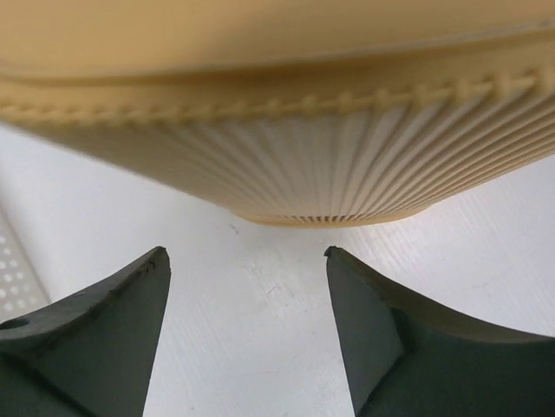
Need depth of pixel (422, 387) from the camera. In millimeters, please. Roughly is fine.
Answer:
71 mm
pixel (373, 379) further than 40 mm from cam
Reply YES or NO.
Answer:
YES
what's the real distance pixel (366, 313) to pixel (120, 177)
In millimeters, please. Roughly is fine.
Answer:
350 mm
